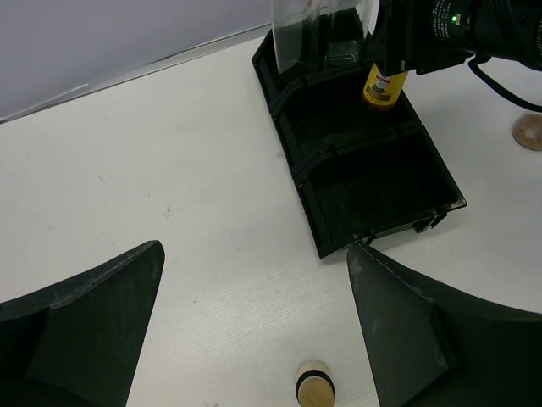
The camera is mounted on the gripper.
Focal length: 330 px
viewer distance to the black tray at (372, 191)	47.8 cm.
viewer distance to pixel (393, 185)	47.7 cm.
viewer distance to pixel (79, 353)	8.4 cm.
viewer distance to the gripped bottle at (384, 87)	39.2 cm.
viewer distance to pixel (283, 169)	51.0 cm.
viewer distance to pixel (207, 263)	46.5 cm.
